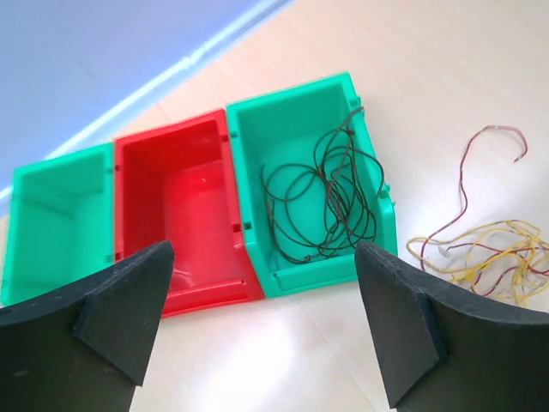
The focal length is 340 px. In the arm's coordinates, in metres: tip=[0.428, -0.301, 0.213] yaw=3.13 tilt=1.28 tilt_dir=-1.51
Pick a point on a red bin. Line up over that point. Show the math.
Red bin: at (137, 206)
Spot straight below the gripper: (314, 300)
Gap right in the picture ≈ -0.166 m
Gap up in the picture ≈ 0.087 m
Picture right, in the arm's axes = (cos(yaw), sin(yaw)) = (cos(3.13), sin(3.13)) = (-1.000, 0.012)
Picture up, in the arm's axes = (-sin(yaw), cos(yaw)) = (-0.012, -1.000)
Move = gap right · picture right + gap up · picture up = -0.166 · (-1.000, 0.012) + 0.087 · (-0.012, -1.000) = (0.165, -0.089) m
Goal = tip + move = (0.428, -0.301) + (0.165, -0.089) = (0.593, -0.390) m
Length of the move = √(0.165² + (-0.089)²) = 0.187 m
Lined up before the move (within 0.02 m)? 0.187 ≥ 0.02, so no
